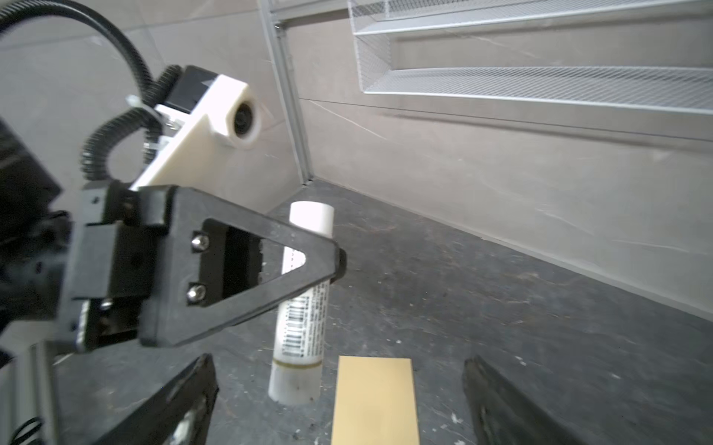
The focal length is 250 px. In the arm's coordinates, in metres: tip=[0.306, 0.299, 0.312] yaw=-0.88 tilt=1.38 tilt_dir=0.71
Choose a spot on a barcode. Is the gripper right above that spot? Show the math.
Barcode: pixel (298, 334)
Spot straight below the gripper: below the image
Offset right in the image ≈ -0.020 m
Offset up in the image ≈ 0.019 m
Image right, in the arm's axes = (cos(yaw), sin(yaw)) = (cos(-0.88), sin(-0.88)) = (0.637, -0.771)
Image up, in the arm's axes = (-sin(yaw), cos(yaw)) = (0.771, 0.637)
Move = offset right · image right + offset up · image up = -0.020 · (0.637, -0.771) + 0.019 · (0.771, 0.637) = (0.002, 0.028) m
Target = tip + move = (0.306, 0.299) + (0.002, 0.028) = (0.308, 0.327) m
Distance to move = √(0.002² + 0.028²) = 0.028 m
Lined up (within 0.02 m)? 0.028 ≥ 0.02, so no
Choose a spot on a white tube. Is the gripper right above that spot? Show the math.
White tube: pixel (311, 220)
Spot straight below the gripper: below the image
Offset right in the image ≈ -0.012 m
Offset up in the image ≈ 0.058 m
Image right, in the arm's axes = (cos(yaw), sin(yaw)) = (cos(-0.88), sin(-0.88)) = (0.637, -0.771)
Image up, in the arm's axes = (-sin(yaw), cos(yaw)) = (0.771, 0.637)
Move = offset right · image right + offset up · image up = -0.012 · (0.637, -0.771) + 0.058 · (0.771, 0.637) = (0.037, 0.046) m
Target = tip + move = (0.306, 0.299) + (0.037, 0.046) = (0.343, 0.345) m
Distance to move = √(0.037² + 0.046²) = 0.059 m
Lined up (within 0.02 m)? 0.059 ≥ 0.02, so no
